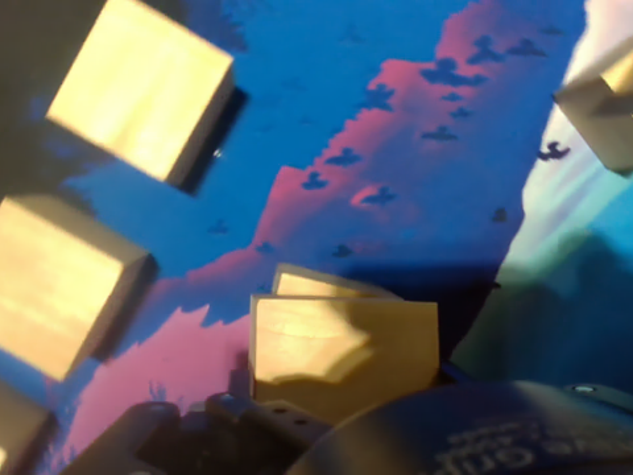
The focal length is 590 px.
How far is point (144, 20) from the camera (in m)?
0.256
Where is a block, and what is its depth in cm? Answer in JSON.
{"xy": [53, 269], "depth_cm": 26.2}
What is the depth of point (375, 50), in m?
0.310
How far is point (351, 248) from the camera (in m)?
0.316
